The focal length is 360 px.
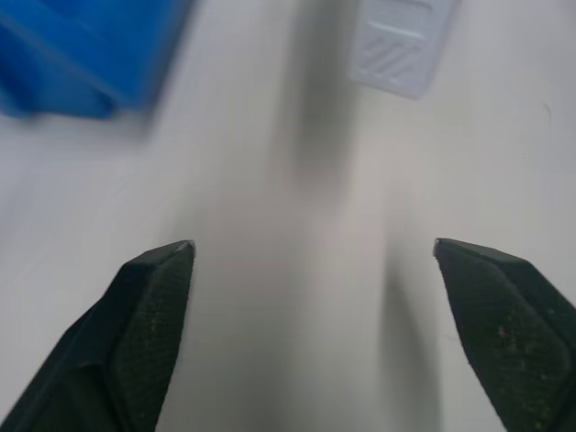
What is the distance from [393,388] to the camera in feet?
0.37

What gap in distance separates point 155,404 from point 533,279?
7.8cm

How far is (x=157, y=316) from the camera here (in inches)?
2.84

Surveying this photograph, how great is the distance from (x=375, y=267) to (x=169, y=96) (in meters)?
0.12

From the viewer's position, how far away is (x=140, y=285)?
68mm

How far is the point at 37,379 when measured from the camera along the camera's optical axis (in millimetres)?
55

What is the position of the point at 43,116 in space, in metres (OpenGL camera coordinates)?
(-0.107, 0.043, -0.156)

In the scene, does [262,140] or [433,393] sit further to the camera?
[262,140]

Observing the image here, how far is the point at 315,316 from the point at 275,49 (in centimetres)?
13.0

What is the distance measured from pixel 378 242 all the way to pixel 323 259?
2.2 cm

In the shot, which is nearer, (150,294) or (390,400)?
(150,294)

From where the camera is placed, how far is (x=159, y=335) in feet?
0.24

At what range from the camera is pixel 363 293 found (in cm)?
12.6

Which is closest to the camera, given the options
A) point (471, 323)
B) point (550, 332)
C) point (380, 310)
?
point (550, 332)

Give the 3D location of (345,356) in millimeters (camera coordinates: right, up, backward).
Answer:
(18, -45, -116)

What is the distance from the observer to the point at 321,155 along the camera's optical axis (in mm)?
151

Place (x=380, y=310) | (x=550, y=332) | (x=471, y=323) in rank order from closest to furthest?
1. (x=550, y=332)
2. (x=471, y=323)
3. (x=380, y=310)

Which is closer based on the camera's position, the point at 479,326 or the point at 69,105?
the point at 479,326

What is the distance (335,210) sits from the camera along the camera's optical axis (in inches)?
5.52

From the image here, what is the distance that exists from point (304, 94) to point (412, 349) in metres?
0.12

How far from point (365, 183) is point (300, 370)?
0.246 ft

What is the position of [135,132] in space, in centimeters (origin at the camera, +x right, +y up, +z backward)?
(-6.5, 3.6, -15.4)

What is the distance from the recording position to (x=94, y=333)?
0.06 metres
